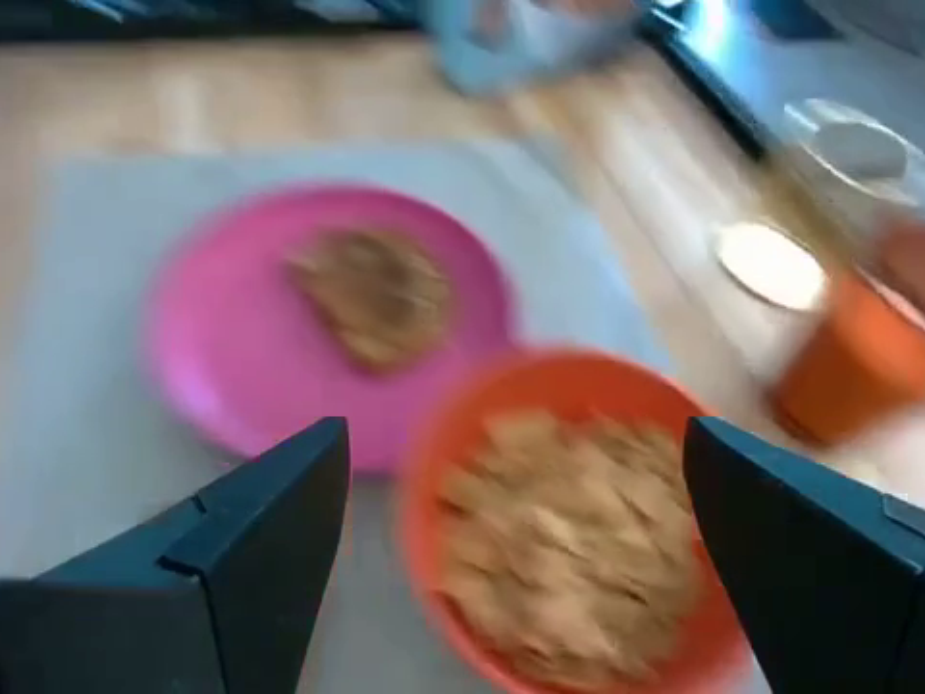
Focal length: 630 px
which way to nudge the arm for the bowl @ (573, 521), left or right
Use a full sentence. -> Measured against the claw, the bowl @ (573, 521) lies right.
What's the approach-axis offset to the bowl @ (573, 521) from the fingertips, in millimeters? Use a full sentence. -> The approach depth from the fingertips to the bowl @ (573, 521) is about 129mm.
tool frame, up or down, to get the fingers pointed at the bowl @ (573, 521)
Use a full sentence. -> In the gripper frame, the vertical direction toward the bowl @ (573, 521) is down.
